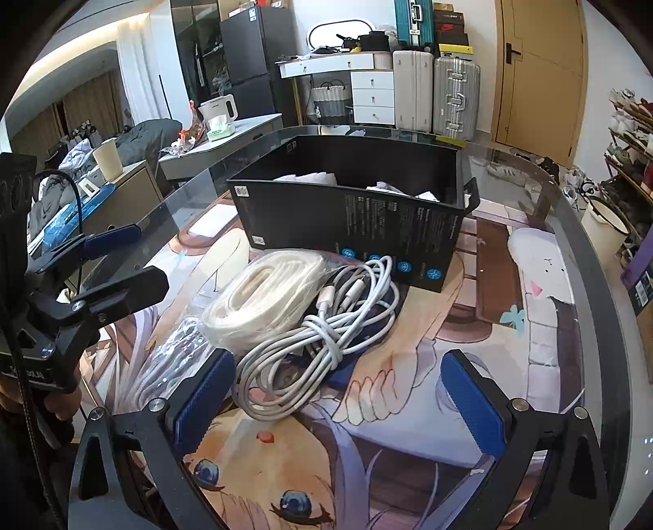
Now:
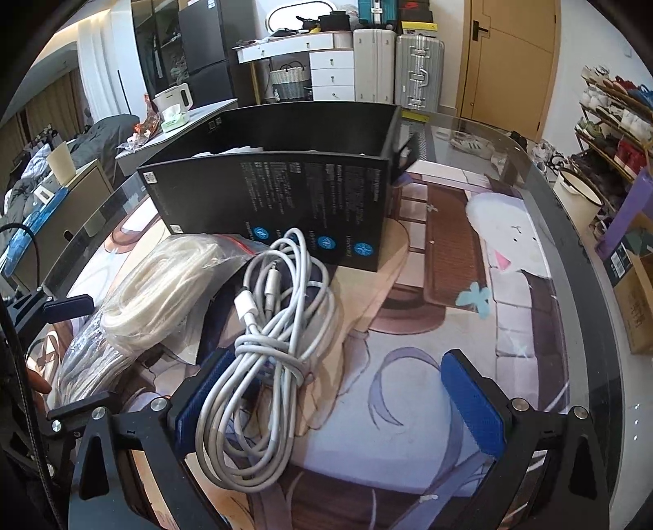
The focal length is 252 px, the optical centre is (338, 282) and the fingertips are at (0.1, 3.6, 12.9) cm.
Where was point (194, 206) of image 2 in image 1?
[285, 223]
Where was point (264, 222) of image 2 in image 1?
[353, 245]
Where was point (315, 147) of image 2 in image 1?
[383, 180]
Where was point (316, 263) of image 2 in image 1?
[391, 282]
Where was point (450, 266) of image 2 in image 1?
[495, 291]
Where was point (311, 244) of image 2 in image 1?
[392, 267]
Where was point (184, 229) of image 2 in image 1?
[267, 241]
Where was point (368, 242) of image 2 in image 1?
[438, 269]
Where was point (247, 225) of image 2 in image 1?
[336, 246]
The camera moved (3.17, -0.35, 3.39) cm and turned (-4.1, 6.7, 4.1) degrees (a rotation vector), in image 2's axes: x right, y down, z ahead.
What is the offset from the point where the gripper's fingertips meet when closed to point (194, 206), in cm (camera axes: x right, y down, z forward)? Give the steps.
Same point in image 1: (285, 223)
Lens distortion: too large to triangulate
Depth by eye ≈ 14.4 cm
Right of the camera ≈ -9.8 cm
Down from the camera ≈ -5.2 cm
Offset = (right, down, depth) - fingertips = (-9.8, -5.2, 14.4) - (0.1, 3.6, 12.9) = (-9.9, -8.8, 1.5) cm
Would closing now pinch that exact spot? no
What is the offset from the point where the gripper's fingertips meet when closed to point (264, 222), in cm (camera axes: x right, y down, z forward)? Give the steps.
Same point in image 1: (353, 245)
Lens distortion: too large to triangulate
Depth by eye ≈ 14.2 cm
Right of the camera ≈ -4.4 cm
Down from the camera ≈ -3.6 cm
Offset = (right, down, depth) - fingertips = (-4.4, -3.6, 14.2) - (0.1, 3.6, 12.9) = (-4.5, -7.2, 1.3) cm
Would closing now pinch that exact spot? no
